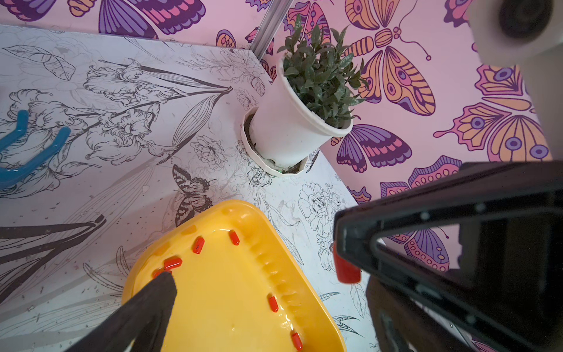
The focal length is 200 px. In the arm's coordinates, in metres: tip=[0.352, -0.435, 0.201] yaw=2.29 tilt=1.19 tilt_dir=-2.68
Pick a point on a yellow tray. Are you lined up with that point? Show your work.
Yellow tray: at (227, 299)
Going straight down, the gripper lands at: (182, 311)
Error right in the image ≈ 0.052 m
Error up in the image ≈ 0.014 m
Image right, in the arm's axes = (cos(yaw), sin(yaw)) = (cos(2.29), sin(2.29)) = (-0.659, 0.752)
Image up, in the arm's axes = (-sin(yaw), cos(yaw)) = (-0.752, -0.659)
Move = error right × image right + error up × image up = 0.052 × (-0.659, 0.752) + 0.014 × (-0.752, -0.659) = (-0.045, 0.030) m
New position = tip + move = (0.352, -0.435) + (-0.045, 0.030) = (0.307, -0.405) m
Distance to move = √((-0.045)² + 0.030²) = 0.054 m
Lined up (within 0.02 m)? 0.054 ≥ 0.02, so no
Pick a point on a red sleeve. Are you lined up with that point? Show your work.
Red sleeve: at (347, 269)
Going straight down, the gripper lands at: (182, 311)
Error right in the image ≈ 0.021 m
Error up in the image ≈ 0.004 m
Image right, in the arm's axes = (cos(yaw), sin(yaw)) = (cos(2.29), sin(2.29)) = (-0.659, 0.752)
Image up, in the arm's axes = (-sin(yaw), cos(yaw)) = (-0.752, -0.659)
Move = error right × image right + error up × image up = 0.021 × (-0.659, 0.752) + 0.004 × (-0.752, -0.659) = (-0.017, 0.013) m
New position = tip + move = (0.352, -0.435) + (-0.017, 0.013) = (0.335, -0.422) m
Distance to move = √((-0.017)² + 0.013²) = 0.021 m
Lined up (within 0.02 m)? 0.021 ≥ 0.02, so no
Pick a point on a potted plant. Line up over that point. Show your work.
Potted plant: at (317, 72)
Going straight down, the gripper lands at: (182, 311)
Error right in the image ≈ 0.083 m
Error up in the image ≈ 0.274 m
Image right, in the arm's axes = (cos(yaw), sin(yaw)) = (cos(2.29), sin(2.29)) = (-0.659, 0.752)
Image up, in the arm's axes = (-sin(yaw), cos(yaw)) = (-0.752, -0.659)
Move = error right × image right + error up × image up = 0.083 × (-0.659, 0.752) + 0.274 × (-0.752, -0.659) = (-0.261, -0.118) m
New position = tip + move = (0.352, -0.435) + (-0.261, -0.118) = (0.091, -0.553) m
Distance to move = √((-0.261)² + (-0.118)²) = 0.286 m
Lined up before moving (within 0.02 m)? 0.286 ≥ 0.02, so no
